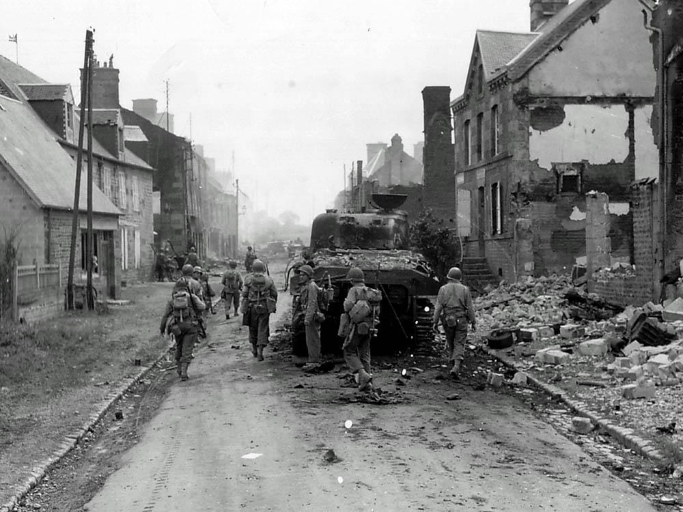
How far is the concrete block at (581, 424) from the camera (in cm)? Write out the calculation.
Edge pixels: (571, 425), (593, 425)
True span ~ 25.1 cm
Span in pixels = 593 - 571 = 22 px
Focal length ~ 860 px
Depth = focal length * true span / span in pixels = 860 * 25.1 / 22 = 981.2 cm
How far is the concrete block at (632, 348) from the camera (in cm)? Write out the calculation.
Edge pixels: (624, 355), (642, 344)
True span ~ 33.9 cm
Span in pixels = sqrt((642 - 624)**2 + (355 - 344)**2) = 21 px
Depth = focal length * true span / span in pixels = 860 * 33.9 / 21 = 1388.3 cm
